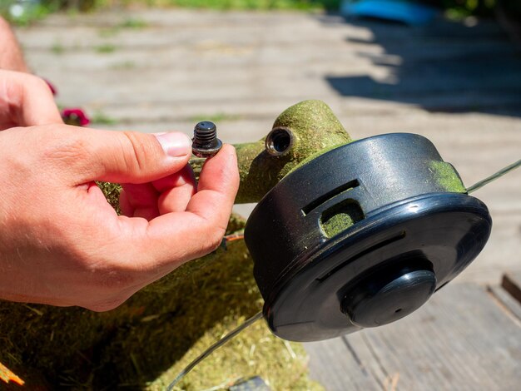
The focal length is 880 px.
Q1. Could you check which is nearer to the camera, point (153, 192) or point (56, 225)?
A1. point (56, 225)

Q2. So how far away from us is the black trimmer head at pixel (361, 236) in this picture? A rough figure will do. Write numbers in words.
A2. fourteen inches

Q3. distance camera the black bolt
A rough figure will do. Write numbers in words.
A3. sixteen inches

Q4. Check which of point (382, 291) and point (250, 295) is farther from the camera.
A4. point (250, 295)

